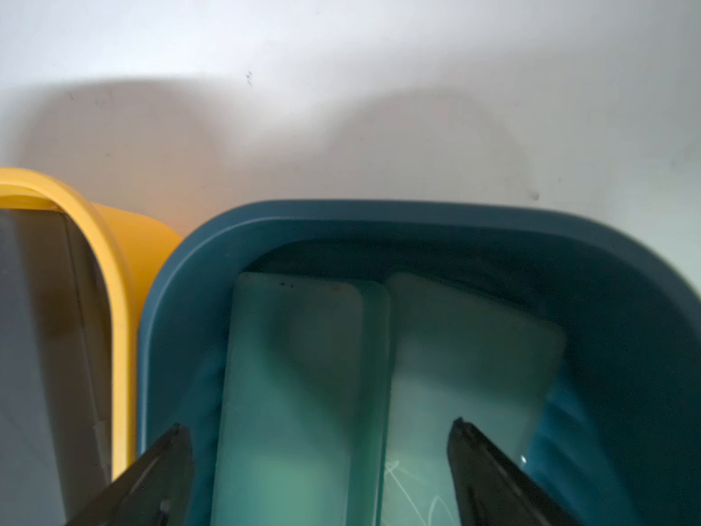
Relative to where the hand is now, is the blue tub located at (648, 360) left or right?
(a) left
(b) right
Answer: (b) right
Report the blue tub's offset above or below the gripper's aim line in the end effector's frame.
(a) 2.8 cm up
(b) 2.8 cm down
Answer: (a) 2.8 cm up
